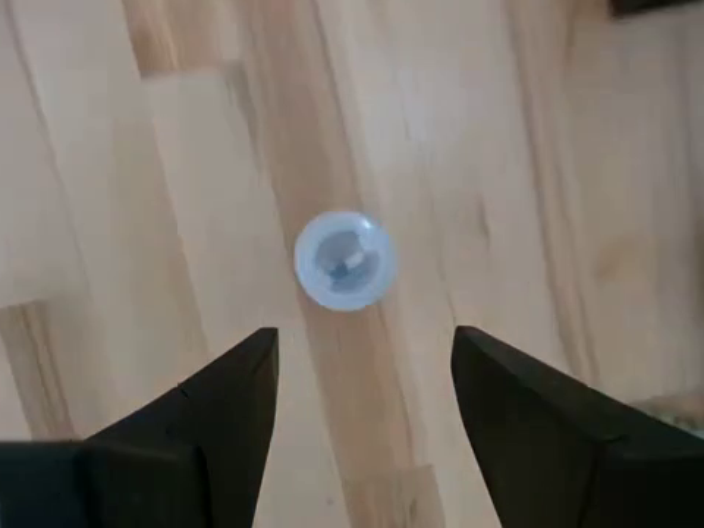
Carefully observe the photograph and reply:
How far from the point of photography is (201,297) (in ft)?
0.68

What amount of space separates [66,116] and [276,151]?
91mm

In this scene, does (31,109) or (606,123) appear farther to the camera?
(606,123)

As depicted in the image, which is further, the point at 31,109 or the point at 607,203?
the point at 607,203

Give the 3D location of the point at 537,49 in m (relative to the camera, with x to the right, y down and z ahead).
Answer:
(0.080, -0.093, 0.210)

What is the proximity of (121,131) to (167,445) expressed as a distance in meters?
0.18

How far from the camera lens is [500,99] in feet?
0.69

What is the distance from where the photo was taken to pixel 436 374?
0.22 metres

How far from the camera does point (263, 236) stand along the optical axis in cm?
20.7

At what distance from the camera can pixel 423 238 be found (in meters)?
0.21

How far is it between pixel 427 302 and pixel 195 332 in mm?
104

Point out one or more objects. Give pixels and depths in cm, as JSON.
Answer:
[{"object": "translucent bottle", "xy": [345, 263], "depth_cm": 21.0}]

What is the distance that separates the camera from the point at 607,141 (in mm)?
216

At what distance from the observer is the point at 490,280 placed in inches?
8.54

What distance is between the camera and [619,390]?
8.91 inches

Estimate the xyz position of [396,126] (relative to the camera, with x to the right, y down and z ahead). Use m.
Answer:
(0.019, -0.059, 0.208)

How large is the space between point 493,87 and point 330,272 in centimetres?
10.7
